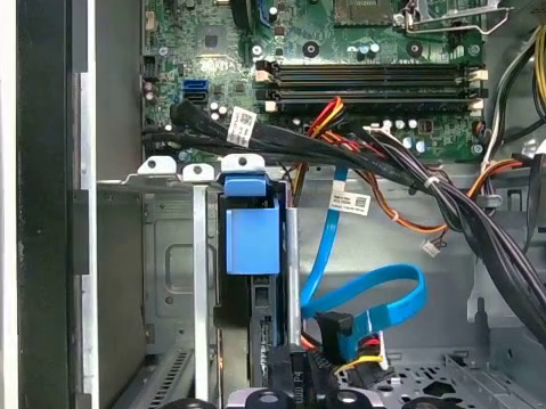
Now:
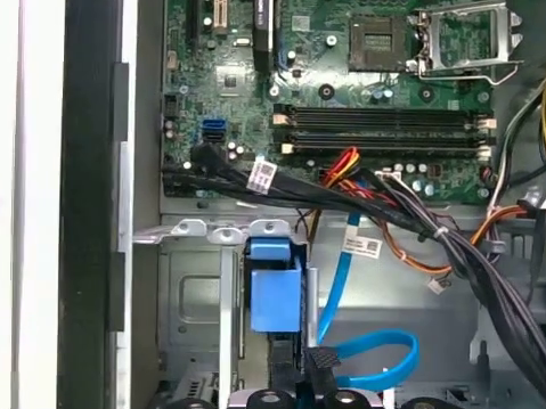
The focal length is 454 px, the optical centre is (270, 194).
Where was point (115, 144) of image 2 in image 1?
[75, 75]
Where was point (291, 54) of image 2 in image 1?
[272, 10]
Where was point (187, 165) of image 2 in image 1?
[168, 128]
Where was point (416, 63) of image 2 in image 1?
[403, 16]
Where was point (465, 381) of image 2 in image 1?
[464, 346]
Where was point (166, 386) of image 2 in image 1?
[154, 360]
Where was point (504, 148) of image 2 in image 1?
[497, 102]
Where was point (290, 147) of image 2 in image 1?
[273, 104]
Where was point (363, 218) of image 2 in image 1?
[350, 172]
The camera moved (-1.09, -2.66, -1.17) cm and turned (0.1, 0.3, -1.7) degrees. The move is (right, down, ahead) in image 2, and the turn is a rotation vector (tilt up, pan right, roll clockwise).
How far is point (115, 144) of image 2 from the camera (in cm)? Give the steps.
Same point in image 1: (75, 75)
Lens distortion: small
Without the rotation = (75, 75) rotated by (-0.1, -0.3, 1.7) degrees = (76, 70)
Disparity in y = 70 − 144 = -74 px
Pixels from centre = 70 − 194 = -124 px
Depth = (focal length × move down − pixels from centre × move ahead) / disparity = (454 × (-2.66) − (-124) × (-1.17)) / (-74) = (-1207.64 − 145.08) / (-74) = -1352.72 / (-74) = 18.3 cm
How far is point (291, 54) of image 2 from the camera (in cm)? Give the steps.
Same point in image 1: (272, 10)
Lens distortion: small
Without the rotation = (272, 10) rotated by (-0.1, -0.3, 1.7) degrees = (275, 11)
Disparity in y = 11 − 54 = -43 px
Pixels from centre = 11 − 194 = -183 px
Depth = (focal length × move down − pixels from centre × move ahead) / disparity = (454 × (-2.66) − (-183) × (-1.17)) / (-43) = (-1207.64 − 214.11) / (-43) = -1421.75 / (-43) = 33.1 cm
